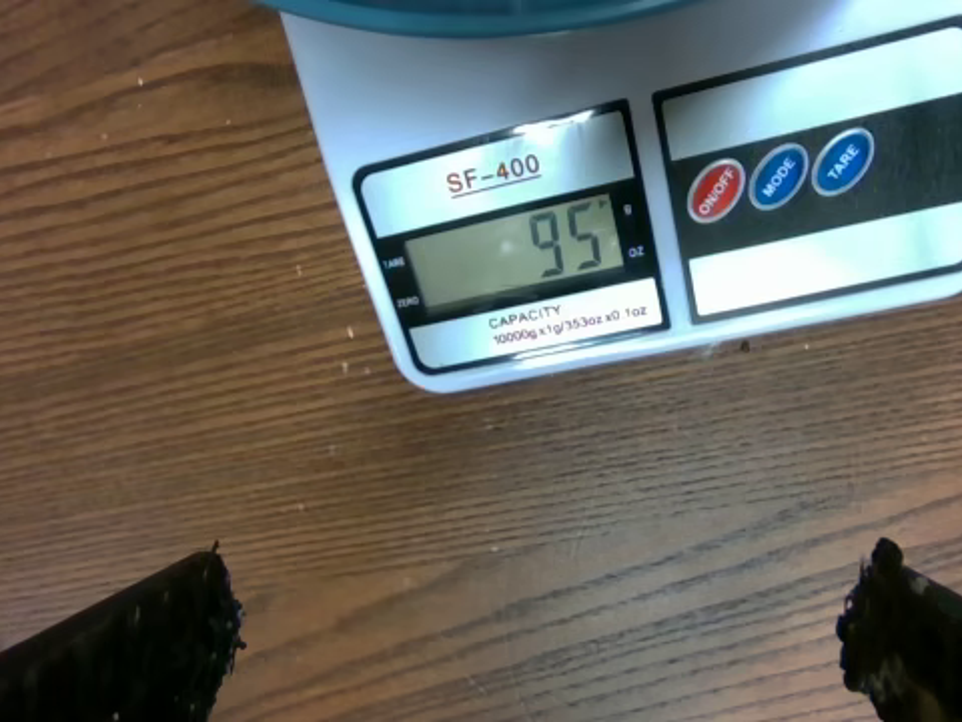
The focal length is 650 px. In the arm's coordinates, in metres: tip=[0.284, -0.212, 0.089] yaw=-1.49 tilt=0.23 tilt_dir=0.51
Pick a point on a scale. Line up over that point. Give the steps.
Scale: pixel (688, 177)
Going straight down, the gripper lands at: (586, 396)
Gap right in the picture ≈ 0.024 m
Gap up in the picture ≈ 0.061 m
Picture right, in the arm's axes = (cos(yaw), sin(yaw)) = (cos(-1.49), sin(-1.49)) = (0.081, -0.997)
Picture up, in the arm's axes = (-sin(yaw), cos(yaw)) = (0.997, 0.081)
Move = gap right * picture right + gap up * picture up = 0.024 * (0.081, -0.997) + 0.061 * (0.997, 0.081) = (0.063, -0.019) m
Target = tip + move = (0.284, -0.212) + (0.063, -0.019) = (0.347, -0.231) m
Distance to move = sqrt(0.063^2 + (-0.019)^2) = 0.066 m
Lined up before the move (within 0.02 m)? 0.066 >= 0.02, so no
